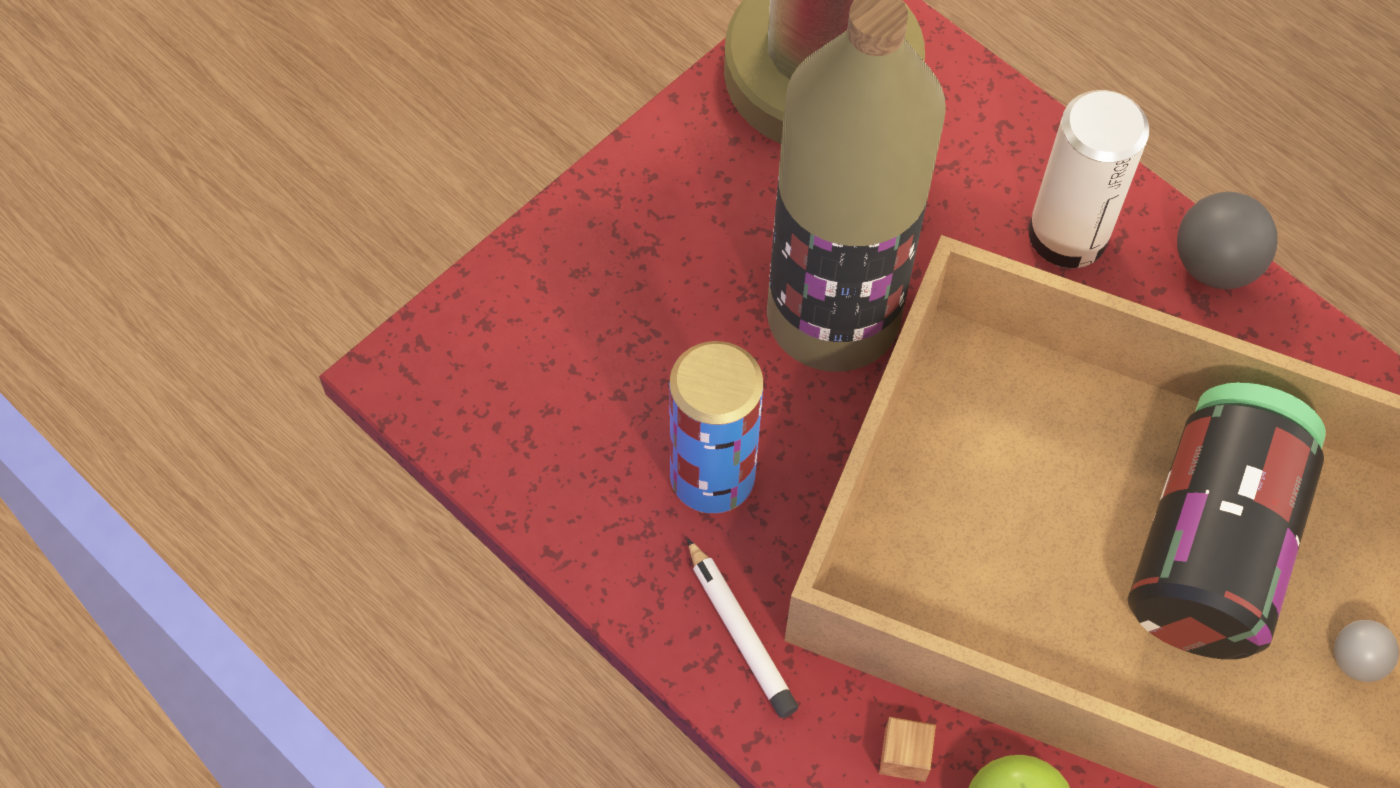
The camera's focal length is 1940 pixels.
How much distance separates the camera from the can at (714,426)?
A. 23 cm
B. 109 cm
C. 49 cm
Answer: B. 109 cm
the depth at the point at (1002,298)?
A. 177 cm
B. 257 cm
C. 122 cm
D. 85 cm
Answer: C. 122 cm
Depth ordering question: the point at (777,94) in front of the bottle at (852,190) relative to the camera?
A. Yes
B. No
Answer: B. No
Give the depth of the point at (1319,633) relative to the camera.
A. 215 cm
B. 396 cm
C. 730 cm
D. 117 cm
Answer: D. 117 cm
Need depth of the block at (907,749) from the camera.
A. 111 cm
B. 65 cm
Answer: A. 111 cm
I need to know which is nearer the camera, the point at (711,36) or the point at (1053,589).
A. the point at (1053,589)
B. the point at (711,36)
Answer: A. the point at (1053,589)
